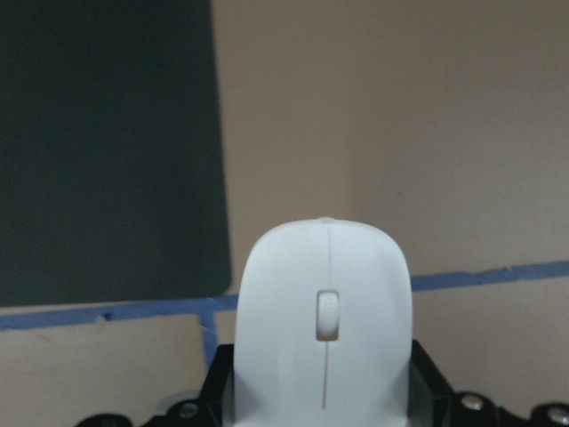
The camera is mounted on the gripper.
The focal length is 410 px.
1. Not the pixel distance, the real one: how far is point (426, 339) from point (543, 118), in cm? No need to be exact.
Close to 15cm.
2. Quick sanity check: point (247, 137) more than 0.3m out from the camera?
no
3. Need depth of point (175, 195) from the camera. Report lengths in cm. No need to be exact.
Estimated at 23cm.
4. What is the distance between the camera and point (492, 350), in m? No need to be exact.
Roughly 0.26m from the viewpoint.
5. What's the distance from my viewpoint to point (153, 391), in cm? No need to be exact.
The depth is 25cm.
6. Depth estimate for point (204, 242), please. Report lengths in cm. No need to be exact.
Roughly 24cm from the viewpoint.
